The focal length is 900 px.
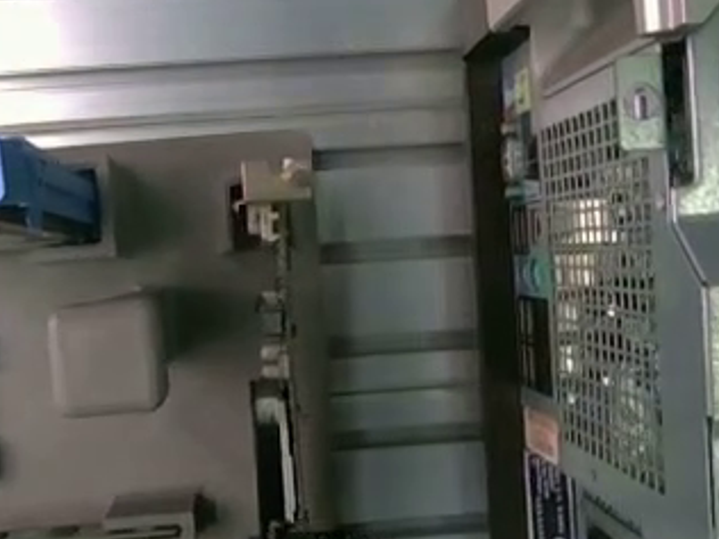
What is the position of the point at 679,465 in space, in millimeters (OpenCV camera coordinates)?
(82, 51, 239)

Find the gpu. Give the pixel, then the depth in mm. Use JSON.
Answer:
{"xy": [276, 440], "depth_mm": 297}

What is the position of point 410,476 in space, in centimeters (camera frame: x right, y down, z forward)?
(2.1, 8.9, 38.6)

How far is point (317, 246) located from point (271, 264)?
2.1cm

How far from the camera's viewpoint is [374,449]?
15.13 inches

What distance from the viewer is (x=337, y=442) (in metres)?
0.381

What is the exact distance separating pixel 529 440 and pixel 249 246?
0.447 ft

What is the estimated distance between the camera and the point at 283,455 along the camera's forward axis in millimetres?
297

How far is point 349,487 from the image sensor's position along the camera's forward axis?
0.382m

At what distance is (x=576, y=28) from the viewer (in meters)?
0.320

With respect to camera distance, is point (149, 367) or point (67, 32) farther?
point (67, 32)

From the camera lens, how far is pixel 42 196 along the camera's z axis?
0.247 metres

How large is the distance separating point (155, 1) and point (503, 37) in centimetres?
14.4

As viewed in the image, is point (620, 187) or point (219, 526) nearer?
point (620, 187)

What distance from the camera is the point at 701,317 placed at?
22.2cm

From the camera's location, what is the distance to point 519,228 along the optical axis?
1.183 feet

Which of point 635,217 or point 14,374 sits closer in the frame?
point 635,217

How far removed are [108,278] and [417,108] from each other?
148 mm
